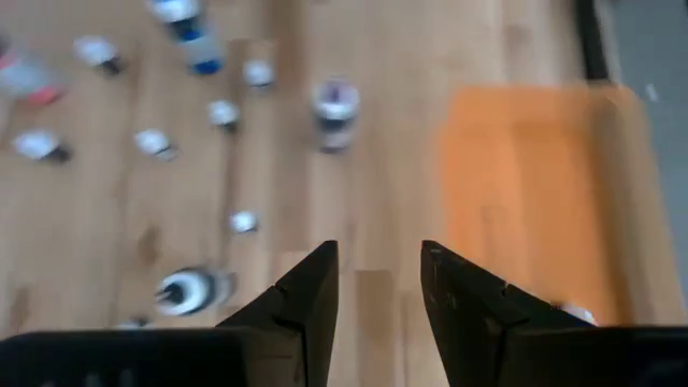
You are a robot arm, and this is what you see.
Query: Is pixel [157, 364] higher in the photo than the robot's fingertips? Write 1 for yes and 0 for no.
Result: 0.
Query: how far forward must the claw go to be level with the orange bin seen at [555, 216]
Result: The orange bin seen at [555, 216]: 24.1 centimetres.
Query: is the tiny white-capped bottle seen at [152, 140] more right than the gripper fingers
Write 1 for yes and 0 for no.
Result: 0
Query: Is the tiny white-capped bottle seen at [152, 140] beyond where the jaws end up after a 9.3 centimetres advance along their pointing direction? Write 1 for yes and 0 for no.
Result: 1
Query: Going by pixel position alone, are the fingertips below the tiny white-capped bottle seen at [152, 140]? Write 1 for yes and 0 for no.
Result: 1.
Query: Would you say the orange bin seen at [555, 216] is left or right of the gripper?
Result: I'd say right.
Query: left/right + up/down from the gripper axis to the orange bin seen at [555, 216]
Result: The gripper should go 21.0 centimetres to the right and 9.6 centimetres down.
